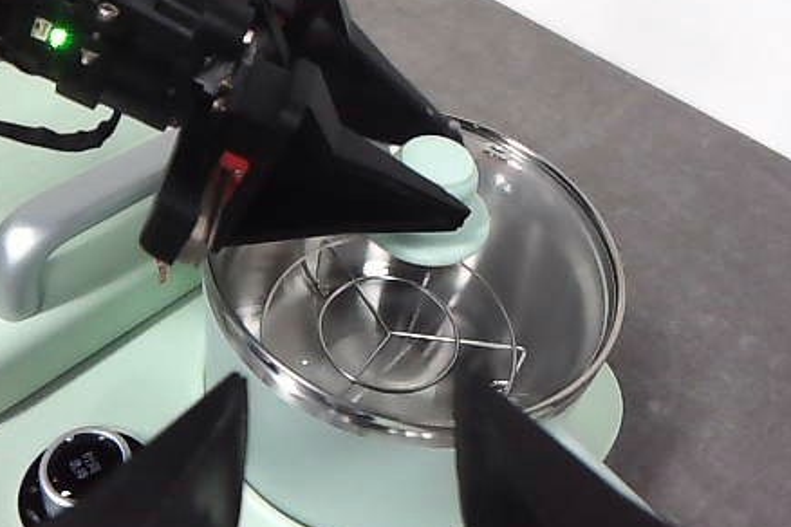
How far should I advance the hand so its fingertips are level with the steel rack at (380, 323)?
0.220 m
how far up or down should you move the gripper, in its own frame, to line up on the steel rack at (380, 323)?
down: 0.113 m
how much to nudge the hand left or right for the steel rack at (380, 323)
right: 0.014 m
